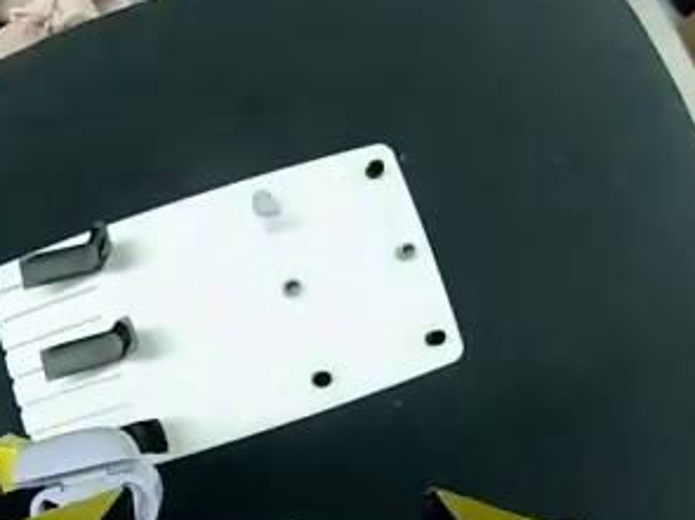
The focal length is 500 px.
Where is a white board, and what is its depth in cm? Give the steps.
Position in the image: (267, 283)
Edges: (185, 200), (258, 432)
Span in the image = sqrt((258 - 185)**2 + (432 - 200)**2) = 243 px
Physical span ~ 15.9 cm
Depth = focal length * physical span / span in the image = 500 * 15.9 / 243 = 32.7 cm
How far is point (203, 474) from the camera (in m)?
0.311
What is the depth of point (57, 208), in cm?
32.5
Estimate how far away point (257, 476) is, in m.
0.313
